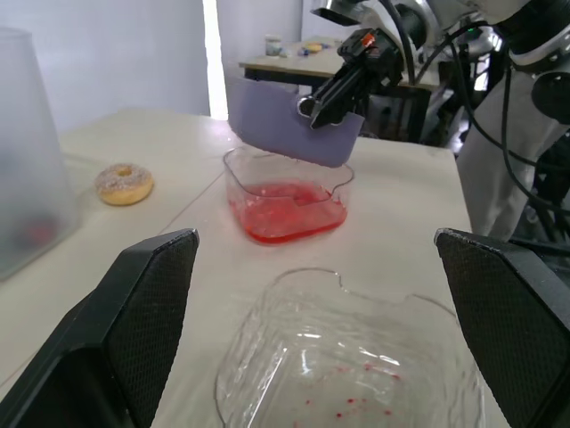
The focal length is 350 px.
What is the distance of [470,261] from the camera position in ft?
0.276

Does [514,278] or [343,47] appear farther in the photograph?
[343,47]

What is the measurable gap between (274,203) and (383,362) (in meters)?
0.198

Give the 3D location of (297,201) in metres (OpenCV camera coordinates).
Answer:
(0.014, -0.013, 0.410)

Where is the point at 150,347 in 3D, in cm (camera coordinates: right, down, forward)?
(-2.6, 2.6, 6.8)

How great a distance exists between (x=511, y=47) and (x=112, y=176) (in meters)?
0.503

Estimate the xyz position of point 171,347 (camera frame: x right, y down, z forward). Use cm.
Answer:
(-2.6, 3.0, 7.8)

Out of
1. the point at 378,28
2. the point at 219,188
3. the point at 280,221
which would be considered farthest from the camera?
the point at 219,188

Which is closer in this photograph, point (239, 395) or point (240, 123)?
point (239, 395)

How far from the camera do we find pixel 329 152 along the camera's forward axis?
0.392 meters

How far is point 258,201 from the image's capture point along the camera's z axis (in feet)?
1.301

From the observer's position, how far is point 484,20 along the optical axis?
33.9 cm

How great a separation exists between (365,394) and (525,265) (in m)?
0.240

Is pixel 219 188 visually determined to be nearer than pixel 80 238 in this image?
No

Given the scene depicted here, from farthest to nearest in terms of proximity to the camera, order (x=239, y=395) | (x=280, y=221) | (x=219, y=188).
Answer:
1. (x=219, y=188)
2. (x=280, y=221)
3. (x=239, y=395)

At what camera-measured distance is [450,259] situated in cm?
9.5

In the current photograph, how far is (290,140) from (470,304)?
0.304 meters

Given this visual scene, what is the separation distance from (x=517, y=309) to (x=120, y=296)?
74 mm

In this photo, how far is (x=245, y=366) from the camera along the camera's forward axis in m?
0.284

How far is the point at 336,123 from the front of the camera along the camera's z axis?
0.359 metres

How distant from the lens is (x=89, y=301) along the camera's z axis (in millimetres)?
61

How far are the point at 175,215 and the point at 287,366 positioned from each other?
27.2cm

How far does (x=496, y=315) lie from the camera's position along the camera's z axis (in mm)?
73
